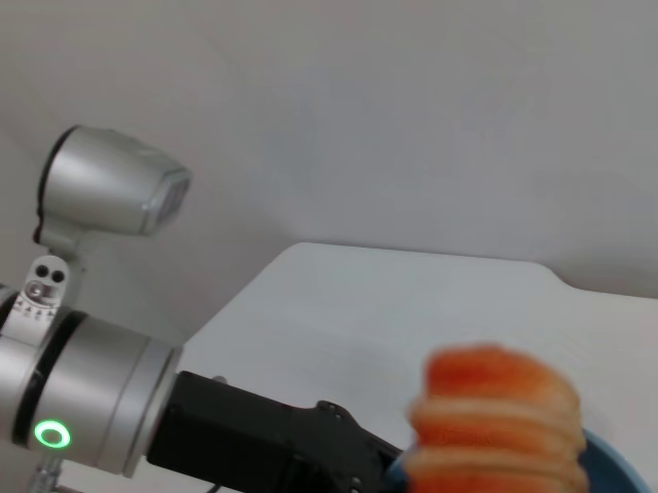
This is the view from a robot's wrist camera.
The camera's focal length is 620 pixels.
At what distance from the camera does the spot at <279, 124> appear?
(A) 42.7 centimetres
(B) 60.4 centimetres

(B) 60.4 centimetres

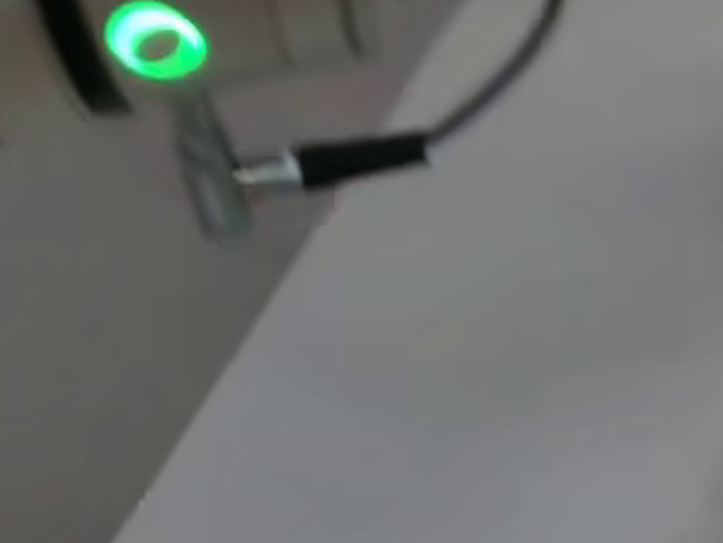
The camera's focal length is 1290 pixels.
At what distance from the camera does the spot at <582, 479> appear?
(A) 93.4 centimetres
(B) 199.7 centimetres
(C) 43.7 centimetres

(C) 43.7 centimetres

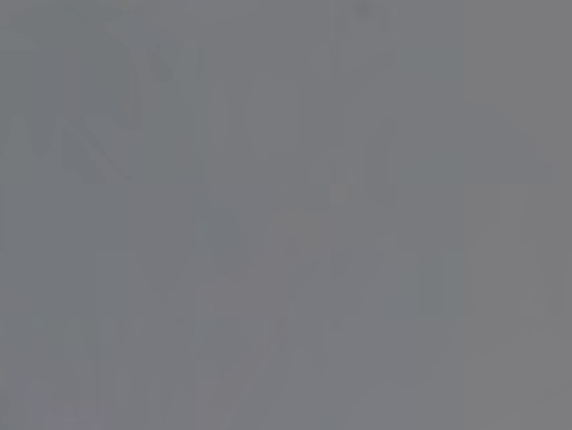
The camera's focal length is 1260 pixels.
At what distance from the camera does the spot at <324, 111> appear?
(A) 19.6 centimetres
(B) 10.4 centimetres
(C) 37.1 centimetres
(D) 70.3 centimetres

(C) 37.1 centimetres

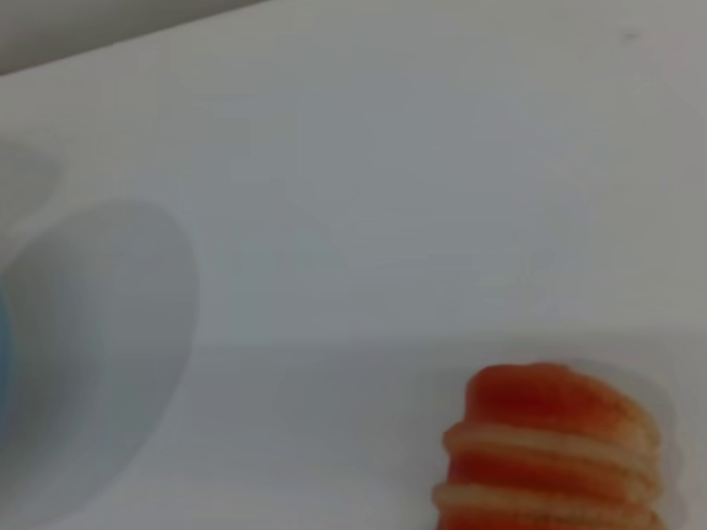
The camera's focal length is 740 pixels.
At what distance from the camera does the spot at <647, 369> appear?
(A) 22.8 centimetres
(B) 68.1 centimetres
(C) 39.4 centimetres
(D) 13.2 centimetres

(A) 22.8 centimetres

